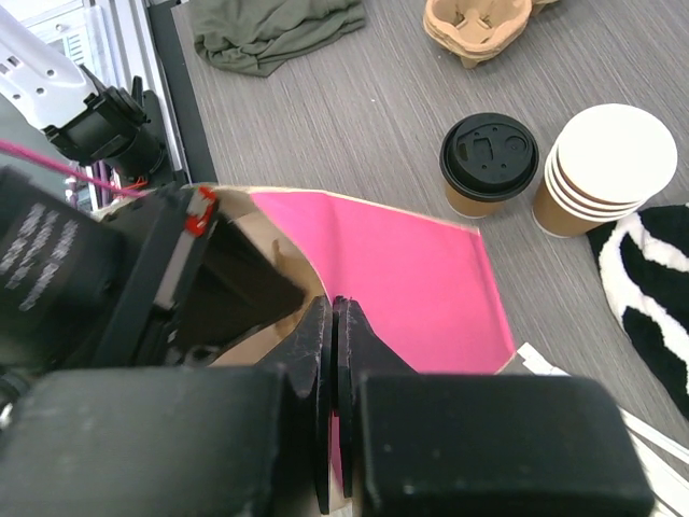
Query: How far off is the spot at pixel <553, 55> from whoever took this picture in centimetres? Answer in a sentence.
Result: It's 51.0 cm away.
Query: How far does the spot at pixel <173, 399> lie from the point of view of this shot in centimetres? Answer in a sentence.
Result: Its depth is about 3.3 cm.
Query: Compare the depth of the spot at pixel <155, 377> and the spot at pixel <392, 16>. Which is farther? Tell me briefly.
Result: Looks like the spot at pixel <392, 16>.
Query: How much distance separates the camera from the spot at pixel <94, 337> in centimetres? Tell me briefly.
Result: About 12.9 cm from the camera.
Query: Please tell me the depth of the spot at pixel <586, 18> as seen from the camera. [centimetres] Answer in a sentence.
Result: It's roughly 51.8 cm from the lens.
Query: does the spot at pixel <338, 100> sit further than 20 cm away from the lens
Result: Yes
